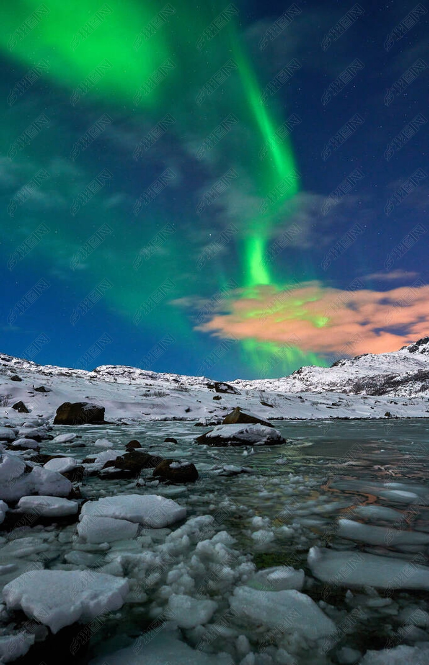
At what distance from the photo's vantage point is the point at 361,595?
2.52 m

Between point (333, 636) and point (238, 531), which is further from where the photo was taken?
point (238, 531)

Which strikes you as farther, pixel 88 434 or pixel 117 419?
pixel 117 419

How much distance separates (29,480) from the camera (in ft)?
15.7

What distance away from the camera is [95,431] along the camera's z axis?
1563cm

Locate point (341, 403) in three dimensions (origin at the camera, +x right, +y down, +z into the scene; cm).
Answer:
(1594, 890, 4400)

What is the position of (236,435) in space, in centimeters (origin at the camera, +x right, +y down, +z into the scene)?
(73, 337, 1145)

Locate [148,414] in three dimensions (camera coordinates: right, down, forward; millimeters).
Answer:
(-4695, 5858, 24969)

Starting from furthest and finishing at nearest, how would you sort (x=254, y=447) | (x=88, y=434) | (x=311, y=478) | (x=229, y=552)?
(x=88, y=434), (x=254, y=447), (x=311, y=478), (x=229, y=552)

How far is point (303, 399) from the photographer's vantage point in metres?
42.7

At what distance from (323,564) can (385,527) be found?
1.29 metres

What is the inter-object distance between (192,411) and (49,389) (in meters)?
10.8

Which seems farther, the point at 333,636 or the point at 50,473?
the point at 50,473

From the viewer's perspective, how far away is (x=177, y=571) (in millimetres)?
2832

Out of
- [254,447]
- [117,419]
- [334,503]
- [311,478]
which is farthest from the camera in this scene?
[117,419]

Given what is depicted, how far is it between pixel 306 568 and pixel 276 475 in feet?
12.1

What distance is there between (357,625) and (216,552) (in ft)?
4.34

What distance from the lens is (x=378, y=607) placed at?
2363 millimetres

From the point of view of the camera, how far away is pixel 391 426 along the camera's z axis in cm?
2319

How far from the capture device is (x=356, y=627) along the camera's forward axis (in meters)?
2.16

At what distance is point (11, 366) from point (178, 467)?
64.7 m

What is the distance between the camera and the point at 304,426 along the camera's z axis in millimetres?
21156

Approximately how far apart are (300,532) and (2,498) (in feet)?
12.3
